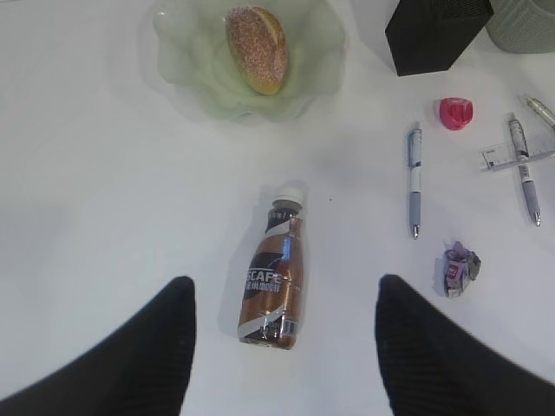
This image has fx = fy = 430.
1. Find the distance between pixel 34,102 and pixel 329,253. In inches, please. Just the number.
15
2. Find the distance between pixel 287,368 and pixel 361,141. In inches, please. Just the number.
11
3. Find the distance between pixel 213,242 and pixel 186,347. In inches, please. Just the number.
14
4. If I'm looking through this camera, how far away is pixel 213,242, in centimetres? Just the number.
47
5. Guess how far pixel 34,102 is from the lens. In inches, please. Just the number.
20
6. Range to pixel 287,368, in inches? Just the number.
17
